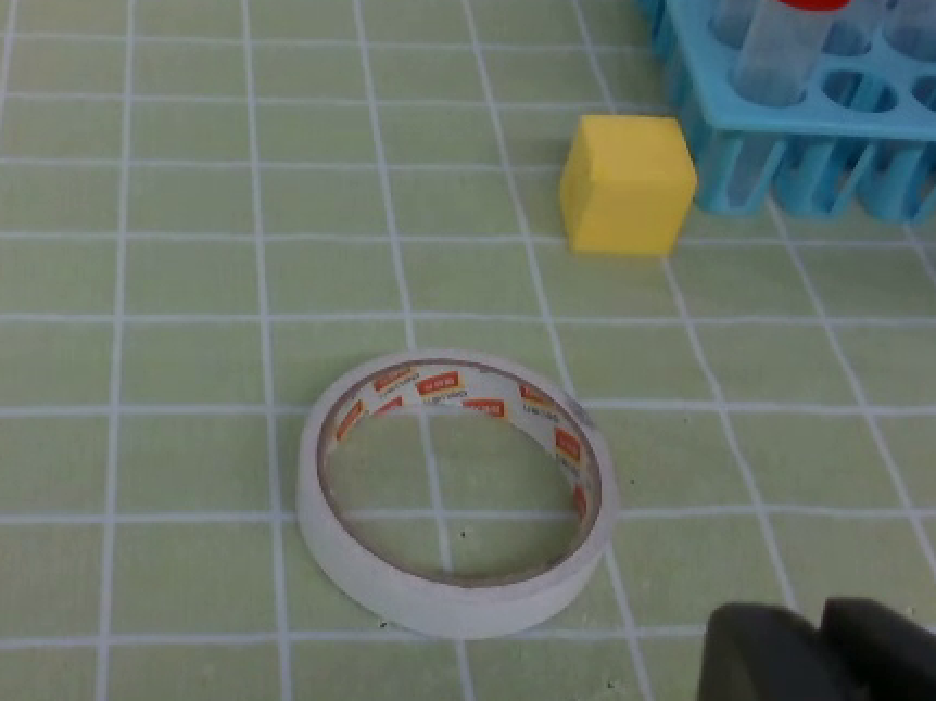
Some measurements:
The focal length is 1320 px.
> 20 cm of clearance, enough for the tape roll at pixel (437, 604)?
Yep.
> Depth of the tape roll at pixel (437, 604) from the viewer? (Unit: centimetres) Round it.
37
